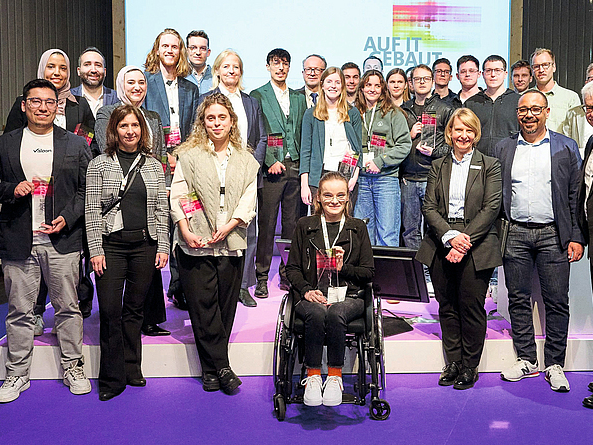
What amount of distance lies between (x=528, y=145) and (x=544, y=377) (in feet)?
4.26

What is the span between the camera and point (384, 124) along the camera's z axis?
4689mm

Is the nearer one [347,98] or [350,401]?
[350,401]

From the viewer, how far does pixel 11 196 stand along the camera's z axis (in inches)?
138

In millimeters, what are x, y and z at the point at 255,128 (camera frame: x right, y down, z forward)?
(-272, -626, 4618)

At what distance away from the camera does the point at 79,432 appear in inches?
125

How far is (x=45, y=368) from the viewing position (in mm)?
3906

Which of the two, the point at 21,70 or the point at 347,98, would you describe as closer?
the point at 347,98

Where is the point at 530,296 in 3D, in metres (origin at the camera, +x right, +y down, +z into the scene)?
(1.31, 0.41, 3.83)

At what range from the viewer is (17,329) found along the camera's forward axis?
369cm

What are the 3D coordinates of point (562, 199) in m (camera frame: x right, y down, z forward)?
(1.40, -0.12, 3.59)

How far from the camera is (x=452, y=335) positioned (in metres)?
3.81

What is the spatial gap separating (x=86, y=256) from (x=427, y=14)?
4.99m

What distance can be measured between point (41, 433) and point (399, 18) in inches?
228

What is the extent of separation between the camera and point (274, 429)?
3199mm

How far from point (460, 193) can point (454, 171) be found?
0.42 ft

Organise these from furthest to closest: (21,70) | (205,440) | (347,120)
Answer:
1. (21,70)
2. (347,120)
3. (205,440)

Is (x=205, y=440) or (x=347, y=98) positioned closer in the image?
(x=205, y=440)

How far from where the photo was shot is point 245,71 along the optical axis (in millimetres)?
7410

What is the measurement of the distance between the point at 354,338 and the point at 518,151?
1346mm

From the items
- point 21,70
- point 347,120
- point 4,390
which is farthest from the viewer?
point 21,70

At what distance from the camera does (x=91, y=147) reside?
421cm

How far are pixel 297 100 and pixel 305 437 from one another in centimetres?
259
